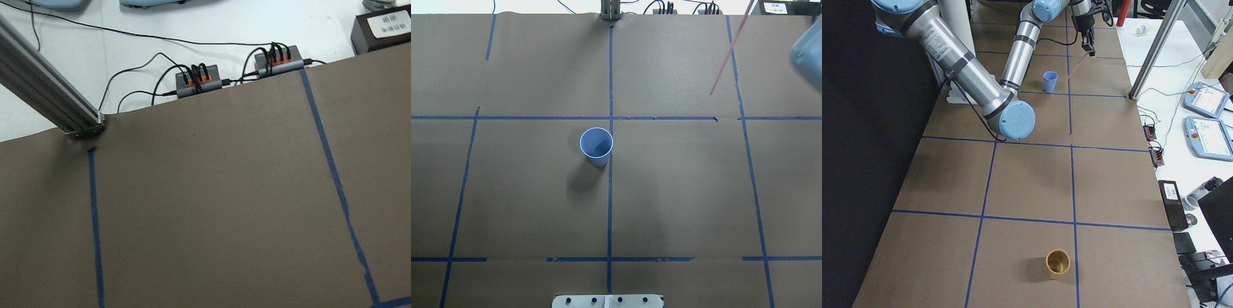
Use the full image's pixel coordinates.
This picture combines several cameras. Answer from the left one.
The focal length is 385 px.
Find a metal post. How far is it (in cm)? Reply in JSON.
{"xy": [26, 69], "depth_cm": 51.2}
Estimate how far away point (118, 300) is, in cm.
57.9
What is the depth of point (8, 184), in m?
0.672
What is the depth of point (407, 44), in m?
0.696
